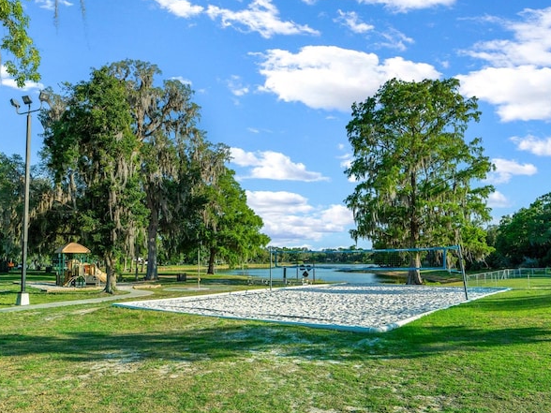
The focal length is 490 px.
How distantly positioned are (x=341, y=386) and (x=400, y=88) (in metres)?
23.6

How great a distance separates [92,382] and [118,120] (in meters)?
14.0

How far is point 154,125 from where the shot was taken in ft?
87.9

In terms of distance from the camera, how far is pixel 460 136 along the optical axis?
2684cm

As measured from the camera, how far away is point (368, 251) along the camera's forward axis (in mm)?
18132

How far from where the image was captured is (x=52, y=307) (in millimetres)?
13464

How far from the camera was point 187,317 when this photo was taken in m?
11.2

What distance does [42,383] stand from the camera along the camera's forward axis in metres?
5.60

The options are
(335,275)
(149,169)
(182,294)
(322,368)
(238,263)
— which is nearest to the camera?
(322,368)

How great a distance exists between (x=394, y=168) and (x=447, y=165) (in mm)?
3374

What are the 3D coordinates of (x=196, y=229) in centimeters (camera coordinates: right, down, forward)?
(-529, 156, 3252)

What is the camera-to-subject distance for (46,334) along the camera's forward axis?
9002 mm

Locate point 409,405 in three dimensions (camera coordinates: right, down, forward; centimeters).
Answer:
(129, 190, 466)

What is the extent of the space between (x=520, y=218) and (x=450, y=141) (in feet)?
97.9

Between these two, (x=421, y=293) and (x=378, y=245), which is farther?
(x=378, y=245)

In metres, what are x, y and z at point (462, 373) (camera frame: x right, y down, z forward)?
(2.23, 1.99, 5.82)

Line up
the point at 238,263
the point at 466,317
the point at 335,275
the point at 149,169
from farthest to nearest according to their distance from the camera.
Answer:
the point at 335,275
the point at 238,263
the point at 149,169
the point at 466,317

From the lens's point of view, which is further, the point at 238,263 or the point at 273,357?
the point at 238,263

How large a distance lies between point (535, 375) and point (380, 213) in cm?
2024

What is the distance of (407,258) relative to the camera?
95.2 ft

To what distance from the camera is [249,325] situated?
384 inches

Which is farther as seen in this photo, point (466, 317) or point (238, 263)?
point (238, 263)

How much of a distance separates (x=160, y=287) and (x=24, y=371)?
16996 mm
